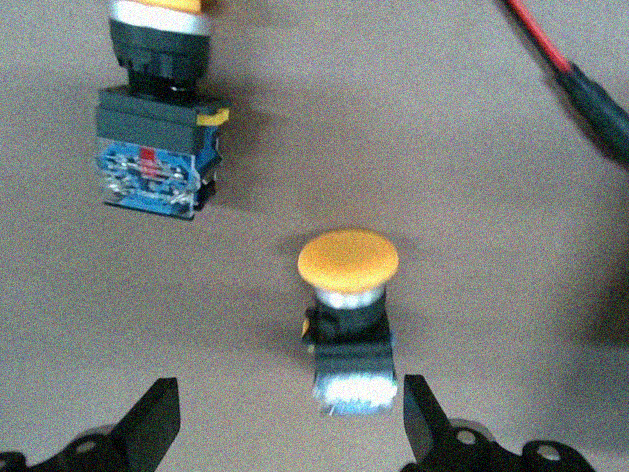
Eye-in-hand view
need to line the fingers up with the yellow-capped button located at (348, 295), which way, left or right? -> right
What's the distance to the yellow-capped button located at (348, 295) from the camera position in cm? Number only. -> 14.3
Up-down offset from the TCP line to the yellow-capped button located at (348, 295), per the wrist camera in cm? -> up: 4.3
